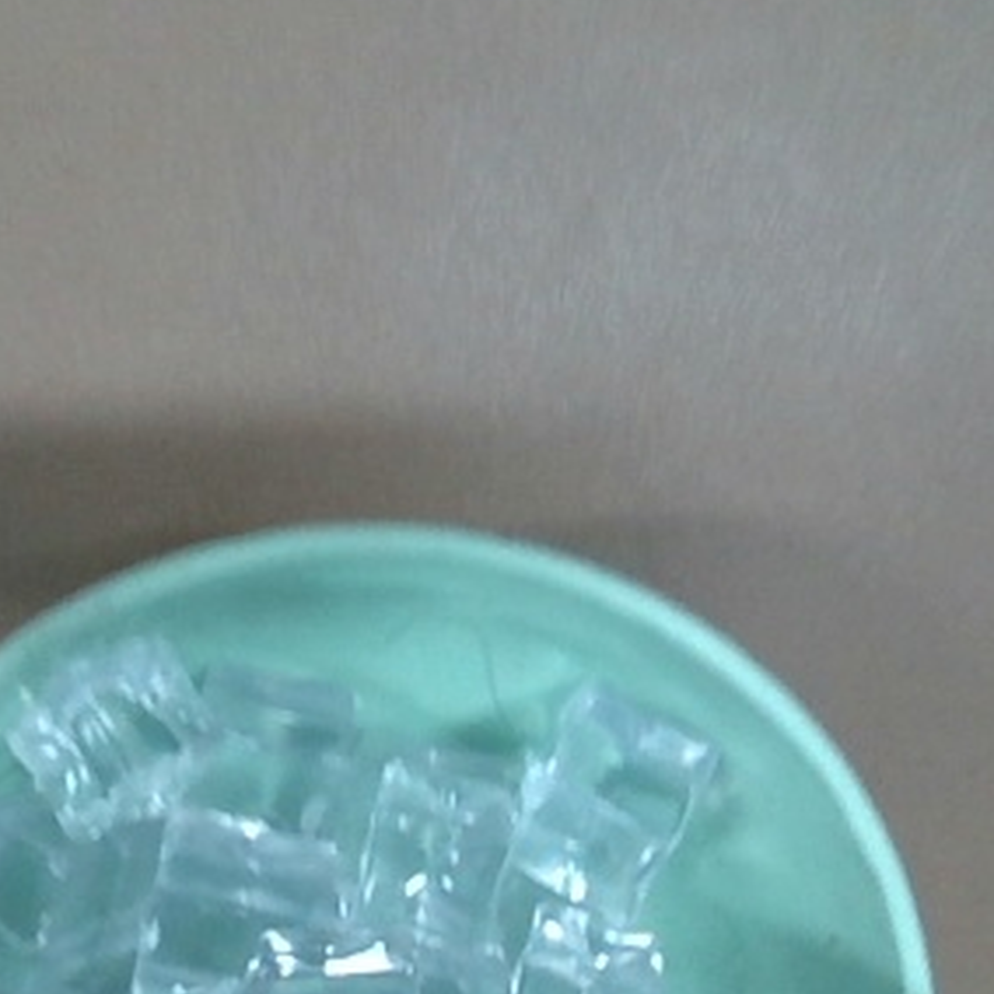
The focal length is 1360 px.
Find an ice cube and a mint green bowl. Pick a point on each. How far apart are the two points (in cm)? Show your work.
Ice cube: pixel (29, 894), depth ≈ 17.9 cm
Mint green bowl: pixel (456, 631), depth ≈ 18.9 cm
Gap in the image plane ≈ 6.7 cm
Depth gap = 18.9 - 17.9 = 1.0 cm
Total distance = √(gap in the image plane² + depth gap²) = √(6.7² + 1.0²) = 6.8 cm
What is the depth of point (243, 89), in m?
0.189
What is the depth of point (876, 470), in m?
0.201
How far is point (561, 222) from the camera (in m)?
0.193
